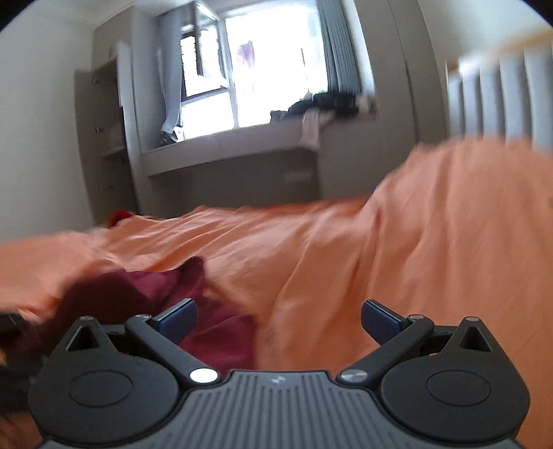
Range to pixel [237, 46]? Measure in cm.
217.7cm
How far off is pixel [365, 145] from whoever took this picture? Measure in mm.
1618mm
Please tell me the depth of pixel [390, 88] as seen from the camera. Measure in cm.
144.5cm
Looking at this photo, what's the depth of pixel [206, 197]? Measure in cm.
244.8cm
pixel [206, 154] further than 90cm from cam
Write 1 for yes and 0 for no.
1
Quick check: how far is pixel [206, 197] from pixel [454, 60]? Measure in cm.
244.9cm
